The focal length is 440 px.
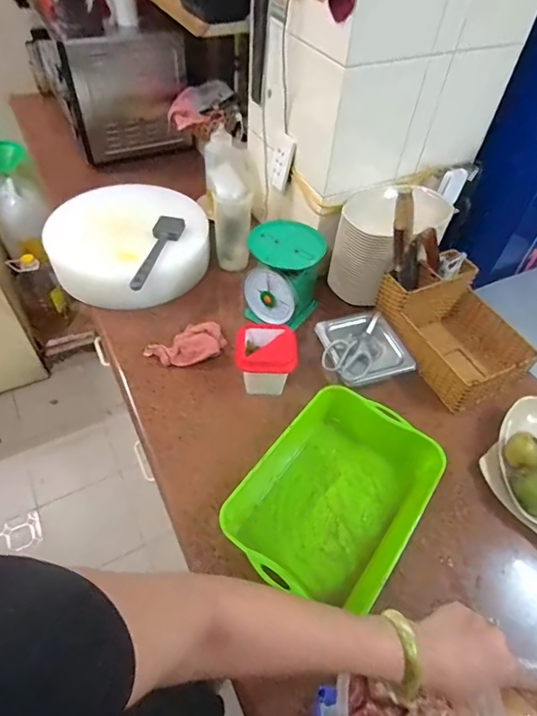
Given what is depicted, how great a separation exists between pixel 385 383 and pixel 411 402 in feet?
0.222

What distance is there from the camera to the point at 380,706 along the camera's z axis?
55.5cm

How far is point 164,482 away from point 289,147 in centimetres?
77.2

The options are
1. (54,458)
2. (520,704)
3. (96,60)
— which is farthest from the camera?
(54,458)

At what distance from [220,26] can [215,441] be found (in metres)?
0.936

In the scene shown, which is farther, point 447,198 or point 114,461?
point 114,461

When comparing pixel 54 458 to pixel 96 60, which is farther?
pixel 54 458

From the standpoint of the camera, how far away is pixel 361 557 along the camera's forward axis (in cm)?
69.8

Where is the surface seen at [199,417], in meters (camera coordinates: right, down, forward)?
(-0.136, 0.116, 0.852)

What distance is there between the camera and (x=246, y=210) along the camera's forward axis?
1.029 meters

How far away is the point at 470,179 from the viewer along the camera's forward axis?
1058mm

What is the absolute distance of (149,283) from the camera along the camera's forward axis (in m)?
1.034

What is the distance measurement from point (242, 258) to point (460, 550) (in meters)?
0.786

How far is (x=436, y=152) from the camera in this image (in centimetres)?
101.9

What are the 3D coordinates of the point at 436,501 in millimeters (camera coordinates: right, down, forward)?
(295, 252, 767)

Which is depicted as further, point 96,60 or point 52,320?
point 52,320

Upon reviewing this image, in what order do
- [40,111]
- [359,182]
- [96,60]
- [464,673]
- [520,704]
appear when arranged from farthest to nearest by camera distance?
[40,111] → [96,60] → [359,182] → [520,704] → [464,673]

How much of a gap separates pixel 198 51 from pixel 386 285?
0.963m

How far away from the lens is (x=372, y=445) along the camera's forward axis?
0.825 m

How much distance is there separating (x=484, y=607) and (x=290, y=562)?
30.5cm

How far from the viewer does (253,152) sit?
1134mm

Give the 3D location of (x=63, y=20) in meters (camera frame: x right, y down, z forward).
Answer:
(-0.530, -0.872, 1.126)

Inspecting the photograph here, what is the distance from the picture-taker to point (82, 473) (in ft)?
5.358
